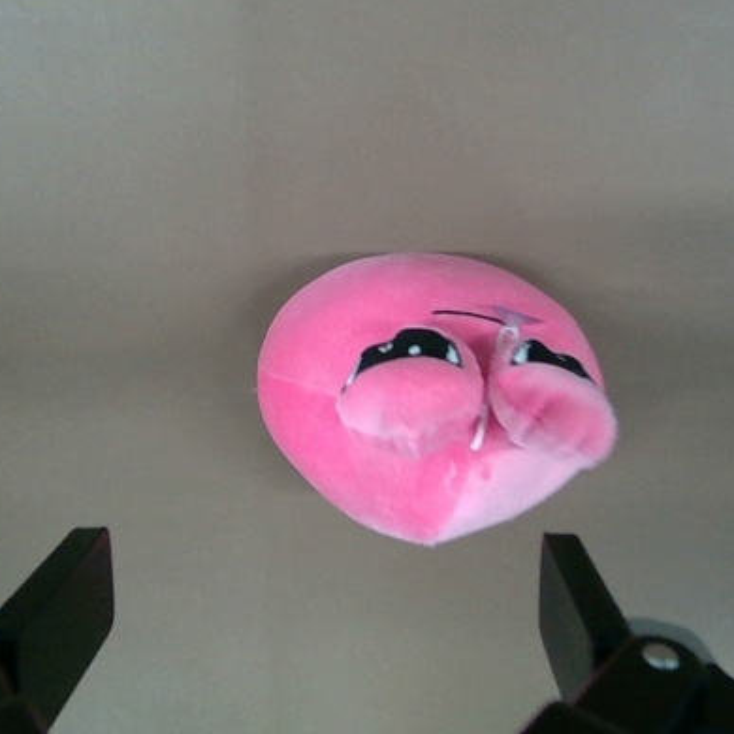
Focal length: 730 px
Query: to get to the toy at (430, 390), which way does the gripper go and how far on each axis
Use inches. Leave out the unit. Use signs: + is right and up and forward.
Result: [1.1, 0.4, 4.0]
